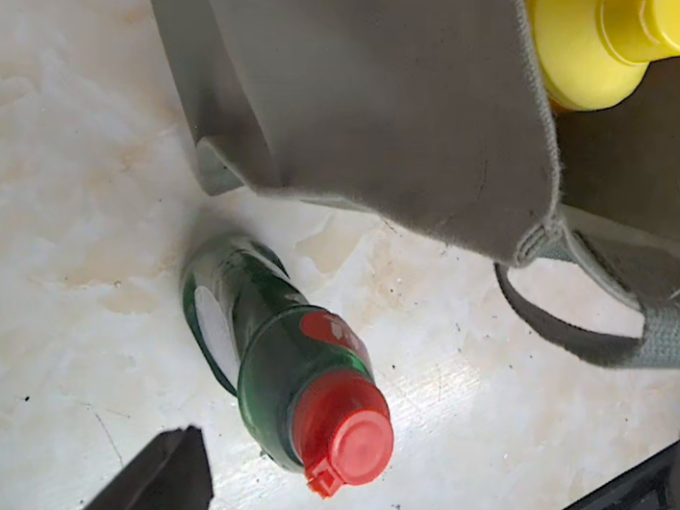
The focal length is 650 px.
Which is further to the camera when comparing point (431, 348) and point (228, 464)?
point (431, 348)

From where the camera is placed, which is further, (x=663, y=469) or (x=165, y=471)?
(x=663, y=469)

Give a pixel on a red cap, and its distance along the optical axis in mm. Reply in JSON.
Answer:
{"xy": [347, 432], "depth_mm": 210}

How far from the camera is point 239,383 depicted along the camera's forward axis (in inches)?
10.42

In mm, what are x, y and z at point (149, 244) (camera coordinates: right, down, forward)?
(-102, -9, 380)

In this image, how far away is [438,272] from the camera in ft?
1.45

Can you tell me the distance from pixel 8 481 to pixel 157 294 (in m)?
0.10

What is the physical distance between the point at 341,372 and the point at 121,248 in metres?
0.19

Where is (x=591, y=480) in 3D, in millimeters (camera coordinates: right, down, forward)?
(191, 155, 507)

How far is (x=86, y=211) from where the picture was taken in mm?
368

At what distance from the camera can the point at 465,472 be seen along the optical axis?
18.47 inches

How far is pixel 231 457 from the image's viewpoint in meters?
0.41

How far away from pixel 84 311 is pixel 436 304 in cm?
21.0

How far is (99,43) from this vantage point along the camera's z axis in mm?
356

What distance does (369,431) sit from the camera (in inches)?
8.35

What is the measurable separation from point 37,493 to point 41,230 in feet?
0.40

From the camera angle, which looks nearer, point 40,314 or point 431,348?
point 40,314

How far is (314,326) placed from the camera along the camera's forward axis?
0.822ft
